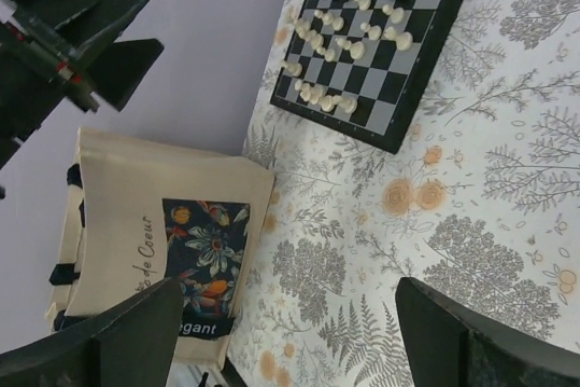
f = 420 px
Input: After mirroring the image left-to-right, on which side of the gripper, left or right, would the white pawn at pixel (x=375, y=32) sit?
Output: left
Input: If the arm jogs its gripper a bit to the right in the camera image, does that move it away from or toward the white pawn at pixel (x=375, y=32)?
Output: toward
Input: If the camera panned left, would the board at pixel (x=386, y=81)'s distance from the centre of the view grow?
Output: yes
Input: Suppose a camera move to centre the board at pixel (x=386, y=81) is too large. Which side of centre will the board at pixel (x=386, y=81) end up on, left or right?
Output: left
